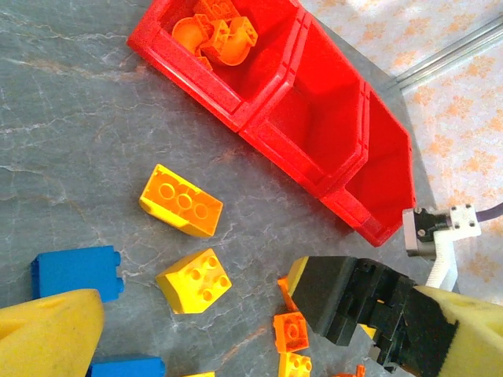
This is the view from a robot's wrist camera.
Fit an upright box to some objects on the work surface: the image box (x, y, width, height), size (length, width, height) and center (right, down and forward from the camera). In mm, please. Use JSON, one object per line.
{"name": "yellow toy brick", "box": [156, 248, 76, 65], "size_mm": [35, 31, 43], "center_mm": [-44, 67, 221]}

